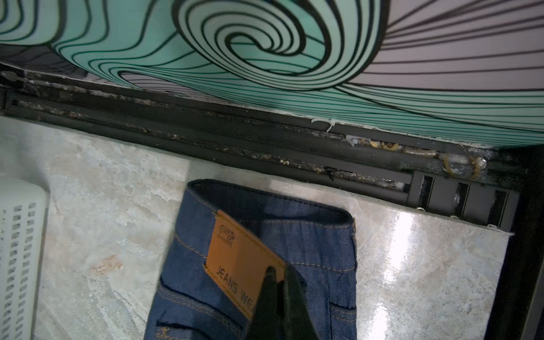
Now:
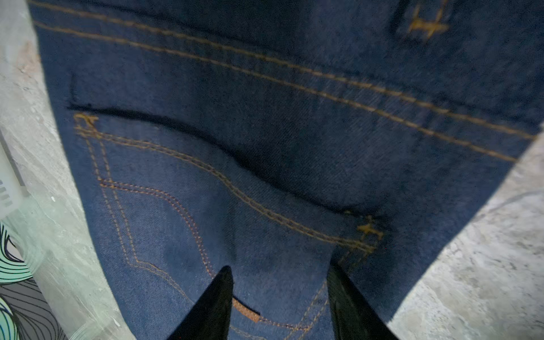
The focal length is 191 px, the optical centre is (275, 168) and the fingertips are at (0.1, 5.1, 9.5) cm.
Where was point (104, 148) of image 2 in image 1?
out of view
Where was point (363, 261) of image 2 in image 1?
out of view
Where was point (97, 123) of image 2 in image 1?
[168, 331]
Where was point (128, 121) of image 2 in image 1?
[183, 330]
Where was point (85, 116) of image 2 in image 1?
[163, 329]
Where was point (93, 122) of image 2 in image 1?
[166, 331]
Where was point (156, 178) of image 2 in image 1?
out of view
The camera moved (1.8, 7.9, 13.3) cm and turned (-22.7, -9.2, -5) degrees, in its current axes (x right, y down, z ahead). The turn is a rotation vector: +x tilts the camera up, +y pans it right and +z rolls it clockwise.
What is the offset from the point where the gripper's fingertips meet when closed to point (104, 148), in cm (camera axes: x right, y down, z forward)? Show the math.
In image 1: out of view, so can't triangulate
Depth: about 10.6 cm
Right of the camera = (x - centre x) * depth / focal length = (104 - 275) * 10.6 / 191 = -9.5 cm
Down from the camera = (y - centre y) * depth / focal length = (148 - 168) * 10.6 / 191 = -1.1 cm
Offset = (right, down, depth) - fingertips = (-9.5, -1.1, 10.6) - (0.1, 5.1, 9.5) = (-9.6, -6.2, 1.1) cm
Between the fingers? no
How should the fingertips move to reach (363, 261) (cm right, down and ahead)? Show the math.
In image 1: out of view, so can't triangulate
Depth: about 9.7 cm
Right of the camera: about 4.5 cm
Down from the camera: about 4.4 cm
Offset = (right, down, depth) - fingertips = (4.5, 4.4, 9.7) - (0.1, 5.1, 9.5) = (4.4, -0.7, 0.2) cm
Between the fingers? maybe
